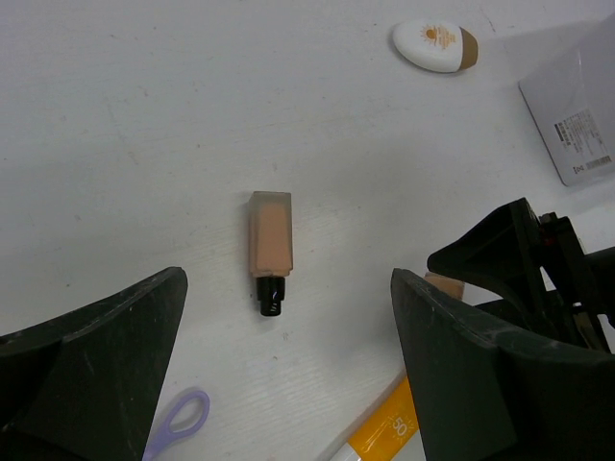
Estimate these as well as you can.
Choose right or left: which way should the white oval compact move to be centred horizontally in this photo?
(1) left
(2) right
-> (1) left
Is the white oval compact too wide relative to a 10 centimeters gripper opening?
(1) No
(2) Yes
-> (1) No
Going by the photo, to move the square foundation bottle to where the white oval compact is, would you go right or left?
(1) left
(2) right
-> (2) right
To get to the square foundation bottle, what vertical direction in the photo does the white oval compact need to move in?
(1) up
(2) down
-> (2) down
